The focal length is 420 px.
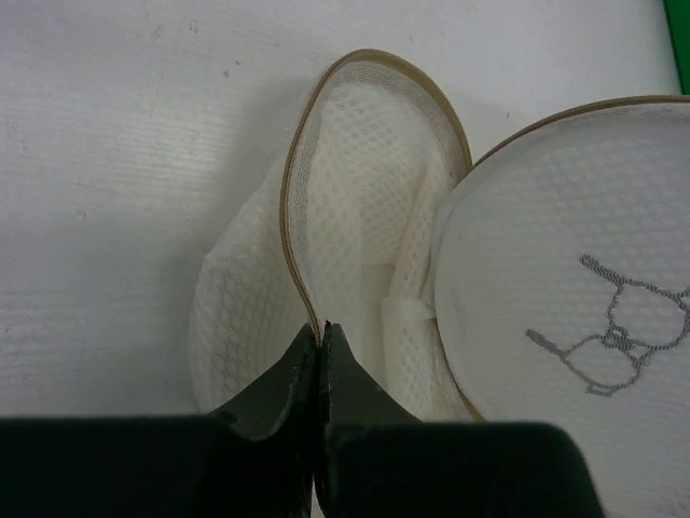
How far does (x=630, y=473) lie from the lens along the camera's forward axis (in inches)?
6.19

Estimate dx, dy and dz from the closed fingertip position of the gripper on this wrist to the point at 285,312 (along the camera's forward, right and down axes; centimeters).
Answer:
(1.4, -1.8, -0.5)

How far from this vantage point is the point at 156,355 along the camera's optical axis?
15.3 centimetres

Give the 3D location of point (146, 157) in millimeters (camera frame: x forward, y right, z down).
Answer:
(145, -72, -37)

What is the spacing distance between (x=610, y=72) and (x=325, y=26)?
231 mm

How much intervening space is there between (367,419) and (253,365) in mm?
97

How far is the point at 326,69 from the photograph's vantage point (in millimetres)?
179

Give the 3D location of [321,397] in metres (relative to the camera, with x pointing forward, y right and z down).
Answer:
(0.087, -0.006, 0.028)

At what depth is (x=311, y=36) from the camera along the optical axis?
17.4 cm

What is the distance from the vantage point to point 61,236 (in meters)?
0.135

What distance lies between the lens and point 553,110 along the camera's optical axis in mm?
264

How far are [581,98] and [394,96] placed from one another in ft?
0.567

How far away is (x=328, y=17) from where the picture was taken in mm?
177

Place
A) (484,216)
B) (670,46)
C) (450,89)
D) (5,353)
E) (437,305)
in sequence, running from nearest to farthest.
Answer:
(5,353) → (484,216) → (437,305) → (450,89) → (670,46)

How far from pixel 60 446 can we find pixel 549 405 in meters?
0.179

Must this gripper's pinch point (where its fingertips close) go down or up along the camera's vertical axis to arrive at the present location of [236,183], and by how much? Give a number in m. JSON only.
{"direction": "up", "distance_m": 0.055}

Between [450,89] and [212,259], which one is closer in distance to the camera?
[212,259]

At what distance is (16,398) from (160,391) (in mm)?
42

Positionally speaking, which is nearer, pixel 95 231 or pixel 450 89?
pixel 95 231

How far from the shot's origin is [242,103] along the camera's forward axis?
161 mm

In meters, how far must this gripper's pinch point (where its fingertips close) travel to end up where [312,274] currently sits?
0.025

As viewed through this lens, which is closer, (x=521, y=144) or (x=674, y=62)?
(x=521, y=144)

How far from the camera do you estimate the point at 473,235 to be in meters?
0.171

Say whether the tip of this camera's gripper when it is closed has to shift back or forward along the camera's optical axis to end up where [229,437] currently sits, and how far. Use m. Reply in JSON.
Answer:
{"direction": "back", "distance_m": 0.111}

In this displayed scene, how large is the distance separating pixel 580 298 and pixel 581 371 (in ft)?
0.098

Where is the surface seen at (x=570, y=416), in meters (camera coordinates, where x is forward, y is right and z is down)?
(0.166, 0.087, 0.061)

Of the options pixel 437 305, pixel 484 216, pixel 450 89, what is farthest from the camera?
pixel 450 89
